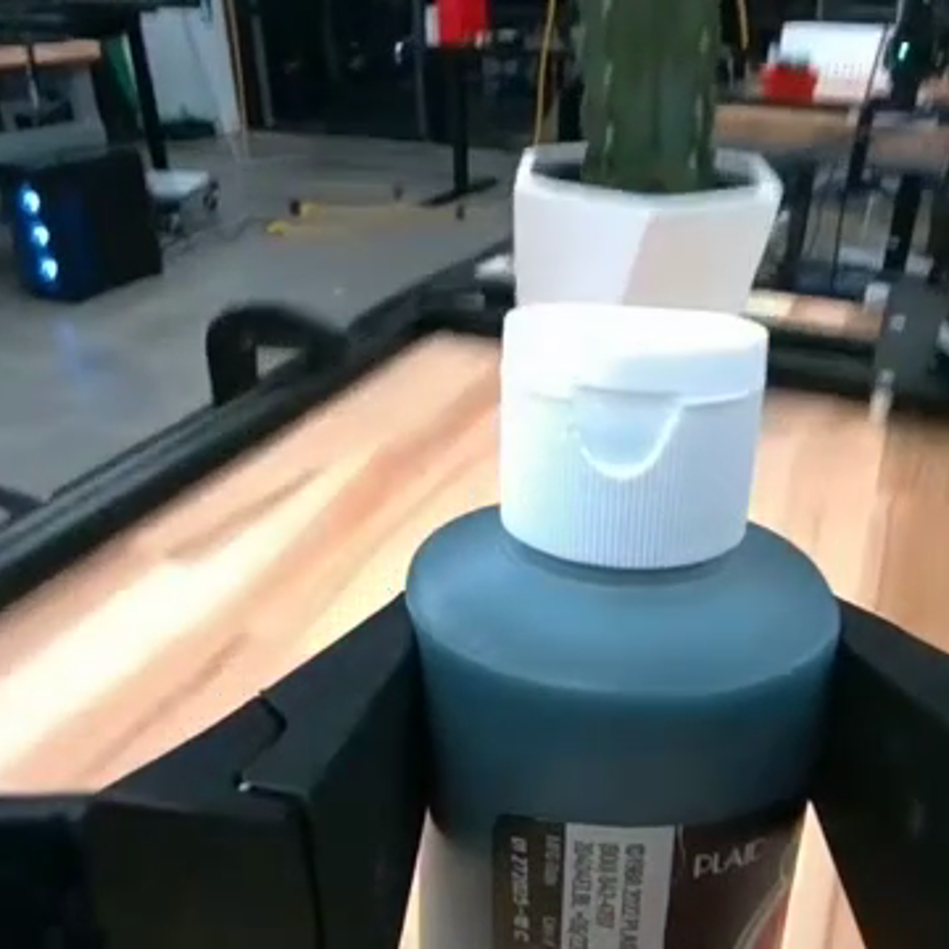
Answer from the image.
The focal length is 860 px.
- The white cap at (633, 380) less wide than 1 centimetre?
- no
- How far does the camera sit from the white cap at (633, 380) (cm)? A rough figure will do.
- 8 centimetres
